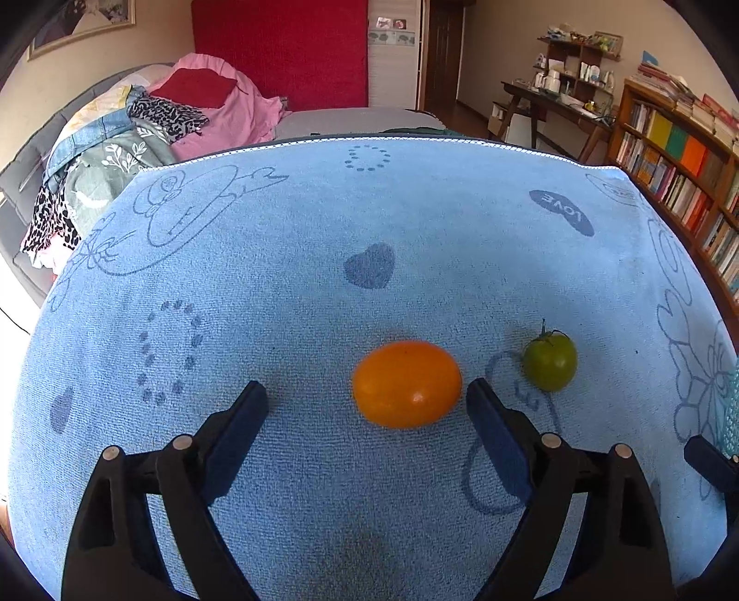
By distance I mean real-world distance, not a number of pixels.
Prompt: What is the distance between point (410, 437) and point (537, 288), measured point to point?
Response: 127 mm.

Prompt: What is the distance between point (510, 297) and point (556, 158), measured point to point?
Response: 346 mm.

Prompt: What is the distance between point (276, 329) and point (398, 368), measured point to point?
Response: 71 mm.

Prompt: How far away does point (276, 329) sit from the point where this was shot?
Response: 142 mm.

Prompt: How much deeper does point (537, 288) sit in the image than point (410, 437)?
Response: 51 mm.

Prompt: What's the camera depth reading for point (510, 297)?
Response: 159 mm.

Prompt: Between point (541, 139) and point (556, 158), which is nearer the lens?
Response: Point (556, 158).

